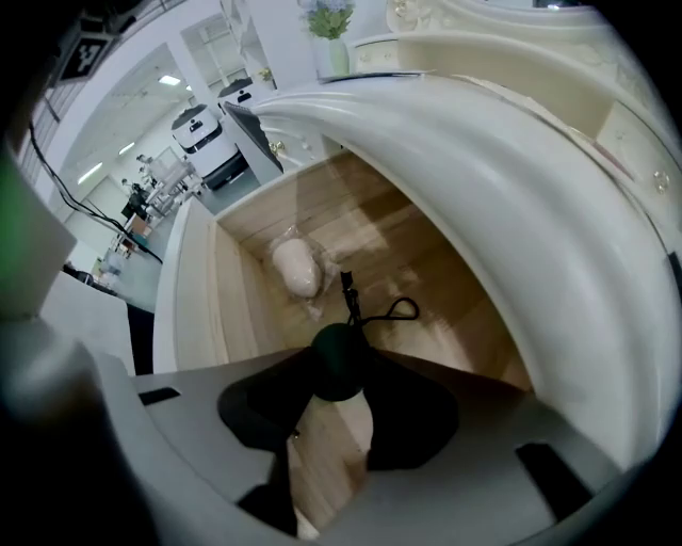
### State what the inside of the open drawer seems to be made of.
Light-coloured wood

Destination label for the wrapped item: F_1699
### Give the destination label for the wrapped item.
The destination label for the wrapped item is F_1699.

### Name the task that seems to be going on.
Picking up or placing something in a drawer

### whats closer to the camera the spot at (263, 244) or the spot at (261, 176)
Should be the spot at (263, 244).

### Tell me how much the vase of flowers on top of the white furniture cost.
The photo doesn't show what the vase of flowers cost, so I can't tell.

